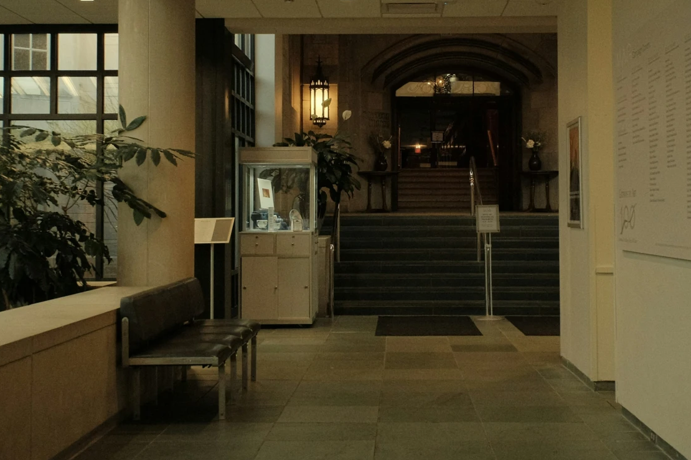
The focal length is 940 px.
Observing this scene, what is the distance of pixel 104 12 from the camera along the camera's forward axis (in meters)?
9.88

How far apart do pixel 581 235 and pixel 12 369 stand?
14.6 ft

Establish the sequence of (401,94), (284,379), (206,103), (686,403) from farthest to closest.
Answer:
(401,94) > (206,103) > (284,379) > (686,403)

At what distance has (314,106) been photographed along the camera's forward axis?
16.1 meters

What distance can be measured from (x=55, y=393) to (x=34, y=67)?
6.30 meters

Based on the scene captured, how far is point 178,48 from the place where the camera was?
8248 mm

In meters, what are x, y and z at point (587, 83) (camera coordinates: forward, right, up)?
(7.02, 1.84, 1.11)

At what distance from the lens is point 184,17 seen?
840 cm

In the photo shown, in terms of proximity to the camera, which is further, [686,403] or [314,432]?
[314,432]

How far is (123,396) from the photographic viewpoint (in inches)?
258

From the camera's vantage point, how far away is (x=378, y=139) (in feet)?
67.7

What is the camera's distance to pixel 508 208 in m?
21.6

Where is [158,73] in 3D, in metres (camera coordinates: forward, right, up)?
(8.17, -1.61, 1.36)

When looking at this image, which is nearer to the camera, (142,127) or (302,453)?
(302,453)

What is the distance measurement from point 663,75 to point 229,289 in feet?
22.3

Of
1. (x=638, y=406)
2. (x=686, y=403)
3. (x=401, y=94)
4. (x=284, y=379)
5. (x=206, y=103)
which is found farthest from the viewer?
(x=401, y=94)

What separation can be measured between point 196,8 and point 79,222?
2832 mm

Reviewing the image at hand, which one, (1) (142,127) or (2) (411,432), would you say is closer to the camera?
(2) (411,432)

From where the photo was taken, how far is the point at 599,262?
6963 mm

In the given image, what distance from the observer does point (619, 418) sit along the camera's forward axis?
6.15 metres

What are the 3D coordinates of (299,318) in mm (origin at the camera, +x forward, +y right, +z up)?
(11226, -532, -1025)

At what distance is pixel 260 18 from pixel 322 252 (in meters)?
3.19

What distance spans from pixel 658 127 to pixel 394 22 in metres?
5.98
